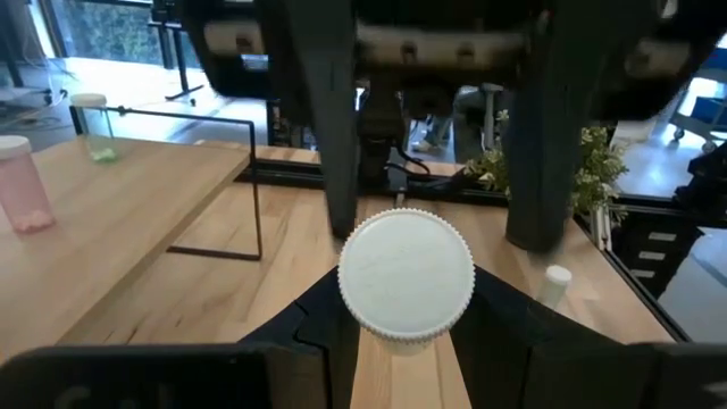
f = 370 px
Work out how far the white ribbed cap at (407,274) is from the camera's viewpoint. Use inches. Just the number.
2.8
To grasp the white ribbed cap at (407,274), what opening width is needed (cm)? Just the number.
2.7
